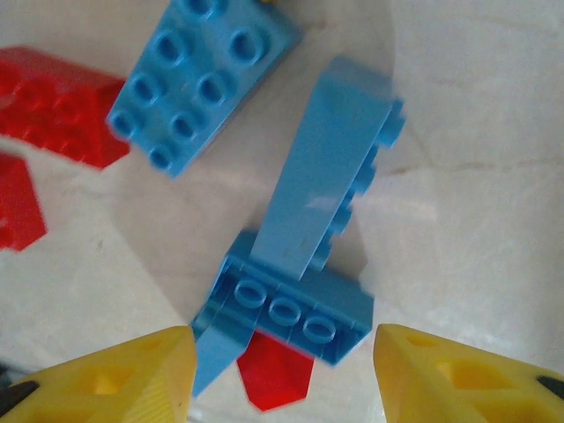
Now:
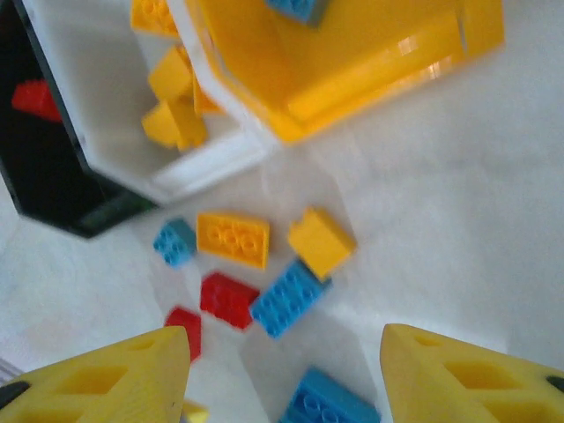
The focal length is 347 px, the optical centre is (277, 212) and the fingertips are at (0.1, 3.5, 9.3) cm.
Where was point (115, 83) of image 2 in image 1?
out of view
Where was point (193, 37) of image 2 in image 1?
out of view
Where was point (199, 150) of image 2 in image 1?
out of view
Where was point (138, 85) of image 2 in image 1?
out of view
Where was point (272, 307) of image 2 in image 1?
[160, 103]
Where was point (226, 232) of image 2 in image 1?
out of view
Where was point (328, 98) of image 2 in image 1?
out of view
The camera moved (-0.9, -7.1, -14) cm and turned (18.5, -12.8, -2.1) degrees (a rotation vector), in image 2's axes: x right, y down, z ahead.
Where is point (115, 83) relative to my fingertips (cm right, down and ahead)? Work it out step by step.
Match in image 1: out of view, so can't triangulate
Depth ≈ 26.0 cm
Right of the camera ≈ -12.3 cm
Down from the camera ≈ -9.8 cm
From the fingertips = (right, down, depth) − fingertips = (-12.3, -9.8, 26.0) − (0.1, 3.5, 9.3) = (-12.4, -13.3, 16.7) cm
Is that point where the fingertips would close? no
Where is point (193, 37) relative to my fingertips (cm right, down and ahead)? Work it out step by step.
Match in image 1: out of view, so can't triangulate
Depth ≈ 17.1 cm
Right of the camera = (x − centre x) × depth / focal length = (193 − 277) × 17.1 / 347 = -4.1 cm
Down from the camera = (y − centre y) × depth / focal length = (37 − 212) × 17.1 / 347 = -8.6 cm
From the fingertips = (right, down, depth) − fingertips = (-4.1, -8.6, 17.1) − (0.1, 3.5, 9.3) = (-4.2, -12.1, 7.8) cm
Is that point where the fingertips would close? no
